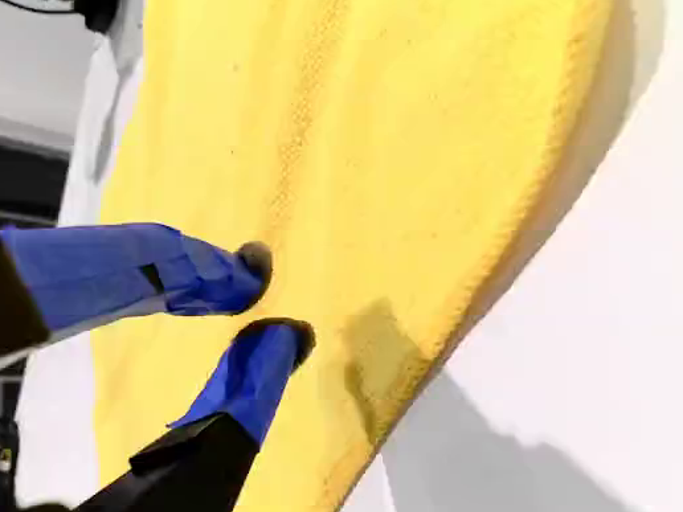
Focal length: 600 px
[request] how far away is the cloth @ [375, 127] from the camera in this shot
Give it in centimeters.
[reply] ~16.3 centimeters
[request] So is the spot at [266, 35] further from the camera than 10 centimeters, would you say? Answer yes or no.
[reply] yes
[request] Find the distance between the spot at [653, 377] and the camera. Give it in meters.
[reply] ~0.099 meters
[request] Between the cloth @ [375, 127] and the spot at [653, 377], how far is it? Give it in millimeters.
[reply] ~94 millimeters
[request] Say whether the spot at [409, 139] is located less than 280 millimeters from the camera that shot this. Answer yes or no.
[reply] yes
